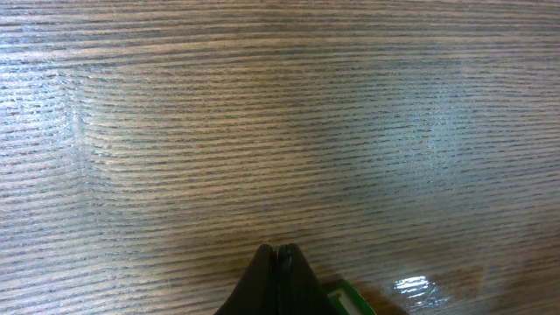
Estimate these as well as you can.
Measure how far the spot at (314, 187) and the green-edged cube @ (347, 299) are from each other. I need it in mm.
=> 44 millimetres.
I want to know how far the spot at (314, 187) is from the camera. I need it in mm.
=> 104 millimetres.
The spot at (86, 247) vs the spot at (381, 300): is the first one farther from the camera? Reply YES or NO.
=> NO.
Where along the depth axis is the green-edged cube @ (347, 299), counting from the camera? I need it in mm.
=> 105 millimetres.
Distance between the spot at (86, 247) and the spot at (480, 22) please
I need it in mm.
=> 163 millimetres.
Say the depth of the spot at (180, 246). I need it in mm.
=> 95 millimetres.
